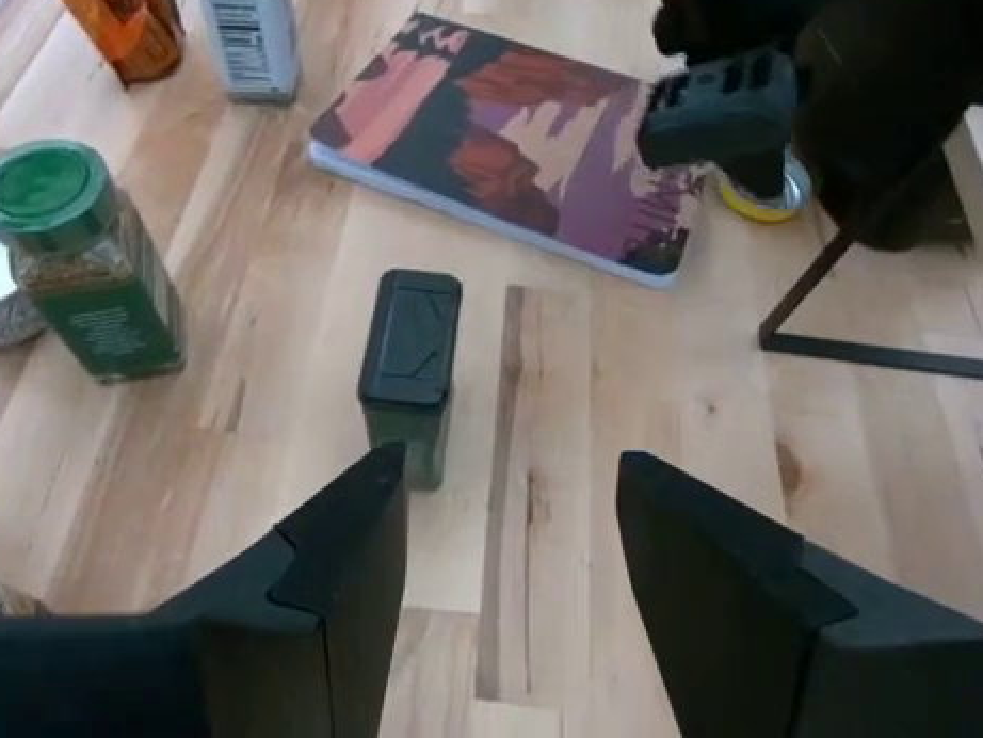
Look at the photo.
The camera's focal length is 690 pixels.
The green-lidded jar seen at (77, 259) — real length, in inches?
4.3 in
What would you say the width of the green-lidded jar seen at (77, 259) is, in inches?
2.0 in
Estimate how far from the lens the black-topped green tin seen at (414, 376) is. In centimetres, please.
23.8 cm
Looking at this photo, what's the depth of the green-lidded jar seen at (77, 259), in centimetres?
25.1 cm
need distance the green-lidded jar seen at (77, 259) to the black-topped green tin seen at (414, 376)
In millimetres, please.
132 mm
